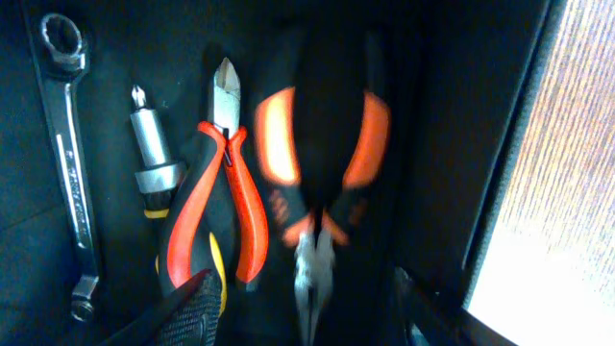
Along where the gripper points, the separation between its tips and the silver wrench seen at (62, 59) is 7.6cm.
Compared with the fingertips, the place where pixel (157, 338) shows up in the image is lower.
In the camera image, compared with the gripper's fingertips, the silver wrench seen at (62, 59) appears higher.
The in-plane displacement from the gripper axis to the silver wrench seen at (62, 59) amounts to 10.9cm left and 5.7cm up.
